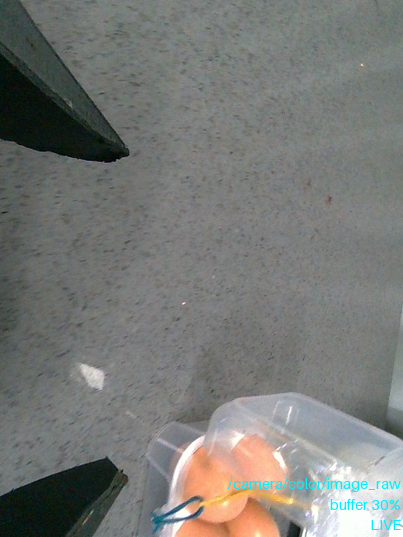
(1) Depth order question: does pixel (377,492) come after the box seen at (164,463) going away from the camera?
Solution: no
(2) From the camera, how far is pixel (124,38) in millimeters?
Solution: approx. 207 mm
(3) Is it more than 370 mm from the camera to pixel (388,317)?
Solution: yes
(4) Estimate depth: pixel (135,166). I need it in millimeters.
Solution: approx. 216 mm
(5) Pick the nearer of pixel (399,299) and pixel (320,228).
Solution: pixel (320,228)
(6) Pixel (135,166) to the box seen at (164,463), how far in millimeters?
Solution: approx. 180 mm
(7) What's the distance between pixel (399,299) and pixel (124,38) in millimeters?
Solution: approx. 562 mm
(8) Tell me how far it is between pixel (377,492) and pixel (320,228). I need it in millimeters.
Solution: approx. 276 mm
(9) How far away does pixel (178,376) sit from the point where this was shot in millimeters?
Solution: approx. 250 mm
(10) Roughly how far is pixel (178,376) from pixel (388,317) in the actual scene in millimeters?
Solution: approx. 433 mm
